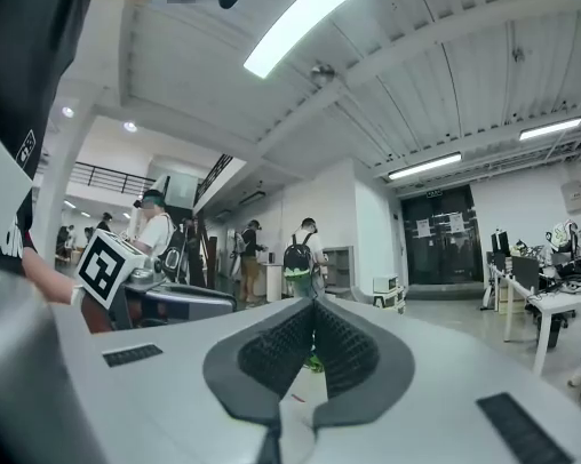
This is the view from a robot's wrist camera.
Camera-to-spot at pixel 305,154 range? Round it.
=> ~3.0 m.
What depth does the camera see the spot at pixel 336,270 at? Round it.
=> ~2.7 m.
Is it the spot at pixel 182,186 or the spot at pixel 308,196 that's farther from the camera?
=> The spot at pixel 182,186.
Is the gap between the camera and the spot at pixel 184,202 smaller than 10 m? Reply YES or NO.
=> YES.
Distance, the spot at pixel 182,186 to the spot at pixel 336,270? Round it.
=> ~8.0 m.
